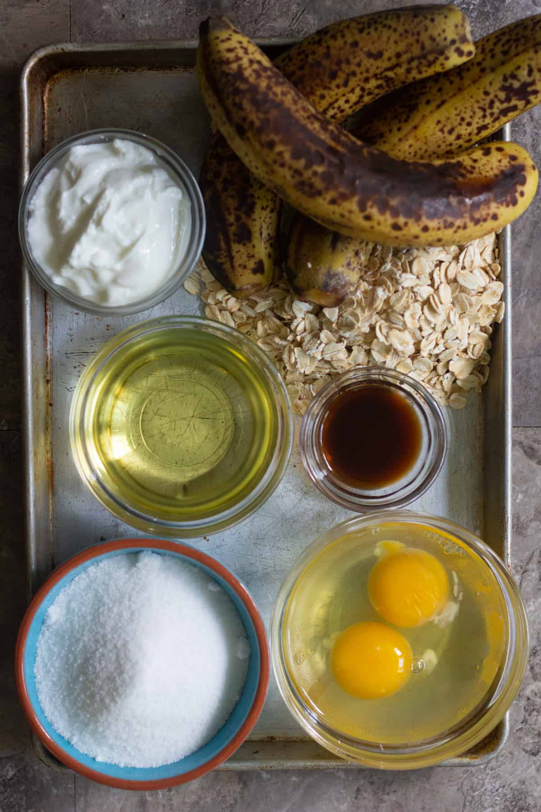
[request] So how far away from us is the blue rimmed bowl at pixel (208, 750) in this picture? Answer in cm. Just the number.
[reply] 47.3
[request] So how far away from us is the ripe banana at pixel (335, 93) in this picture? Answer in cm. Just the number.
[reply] 45.0
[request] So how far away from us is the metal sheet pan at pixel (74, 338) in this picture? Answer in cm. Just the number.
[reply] 49.8
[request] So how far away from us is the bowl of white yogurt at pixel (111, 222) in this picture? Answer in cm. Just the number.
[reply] 44.8
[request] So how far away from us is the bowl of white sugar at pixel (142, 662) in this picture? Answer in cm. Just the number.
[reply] 45.0
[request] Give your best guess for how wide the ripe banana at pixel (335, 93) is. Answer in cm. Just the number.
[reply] 3.9
